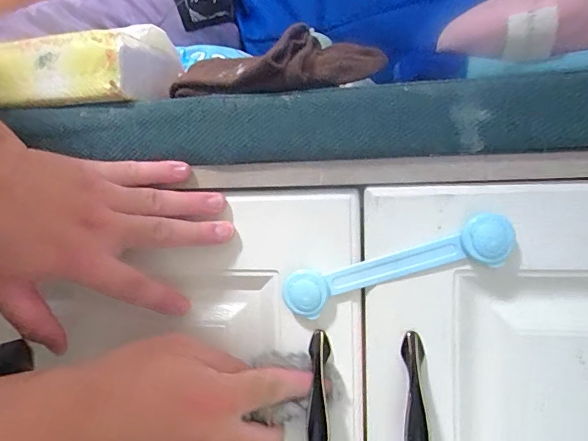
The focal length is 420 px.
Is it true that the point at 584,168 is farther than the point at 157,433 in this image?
Yes

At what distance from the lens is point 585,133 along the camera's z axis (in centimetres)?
26.7

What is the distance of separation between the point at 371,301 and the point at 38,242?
0.224m

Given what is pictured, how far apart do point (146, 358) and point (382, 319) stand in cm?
16.0

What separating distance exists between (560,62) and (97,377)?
1.157 ft

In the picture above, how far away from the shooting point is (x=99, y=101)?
1.034 ft

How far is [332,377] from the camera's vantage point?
0.997 ft

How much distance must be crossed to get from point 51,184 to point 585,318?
1.187 feet

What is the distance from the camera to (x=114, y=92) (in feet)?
1.012

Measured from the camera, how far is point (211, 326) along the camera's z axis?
321mm

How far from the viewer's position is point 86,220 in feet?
0.894

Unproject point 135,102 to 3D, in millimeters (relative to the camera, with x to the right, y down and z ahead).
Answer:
(-120, -89, 315)

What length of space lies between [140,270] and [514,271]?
26.0 centimetres

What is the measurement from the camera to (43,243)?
0.264m

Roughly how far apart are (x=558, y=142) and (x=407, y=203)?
102 mm

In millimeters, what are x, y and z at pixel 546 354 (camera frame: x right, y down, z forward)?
(171, 91, 283)

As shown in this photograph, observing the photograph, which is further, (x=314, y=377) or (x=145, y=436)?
(x=314, y=377)

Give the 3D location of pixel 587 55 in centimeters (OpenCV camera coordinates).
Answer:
(19.5, -11.0, 27.6)

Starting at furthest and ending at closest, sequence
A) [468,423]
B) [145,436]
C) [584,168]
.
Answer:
[468,423], [584,168], [145,436]

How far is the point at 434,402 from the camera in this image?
0.963 ft

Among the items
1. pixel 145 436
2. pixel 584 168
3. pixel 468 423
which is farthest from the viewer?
pixel 468 423

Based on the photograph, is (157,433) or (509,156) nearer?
(157,433)

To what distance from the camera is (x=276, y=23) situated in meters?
0.489
